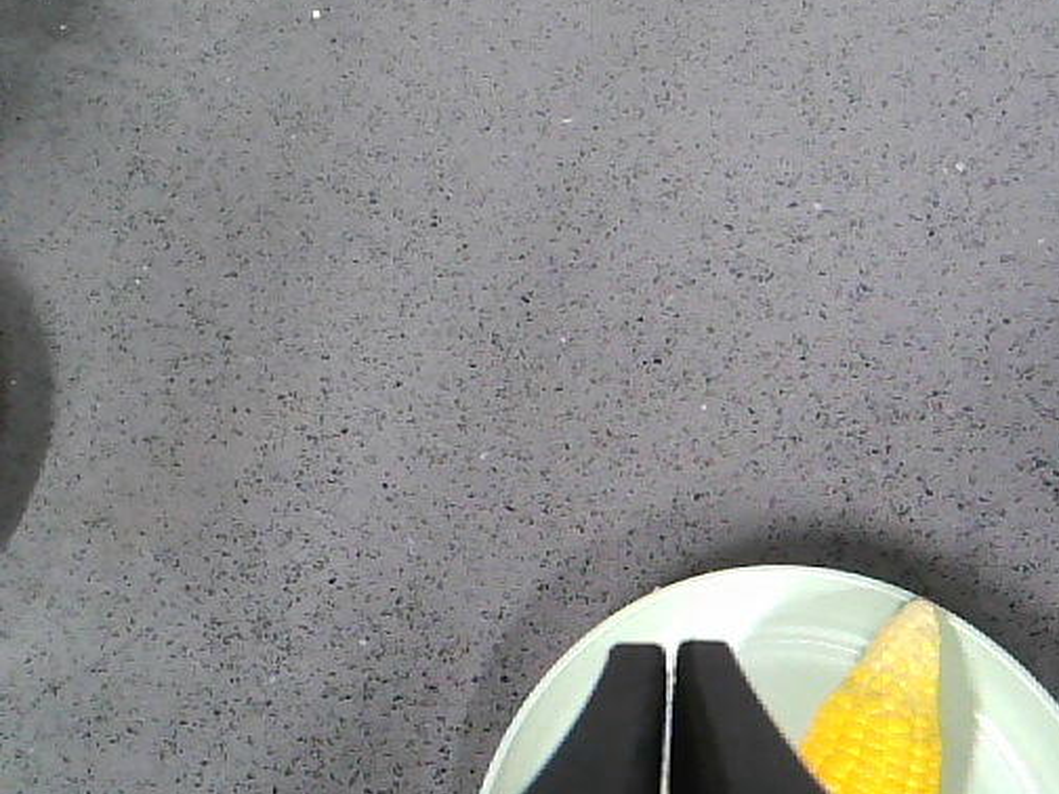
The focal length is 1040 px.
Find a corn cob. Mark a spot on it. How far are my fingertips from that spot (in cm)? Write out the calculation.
Where the fingertips would meet: at (672, 719), depth ≈ 12.0 cm
Corn cob: at (870, 748), depth ≈ 29.3 cm
Forward = object depth - fingertip depth = 29.3 - 12.0 = 17.3 cm
Right of the fingertips ≈ 5.6 cm
Down from the fingertips ≈ 5.1 cm
Distance = sqrt(forward^2 + right^2 + down^2) = sqrt(17.3^2 + 5.6^2 + 5.1^2) = 18.9 cm
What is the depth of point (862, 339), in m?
0.371
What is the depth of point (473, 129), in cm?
43.5
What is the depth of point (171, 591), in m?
0.402
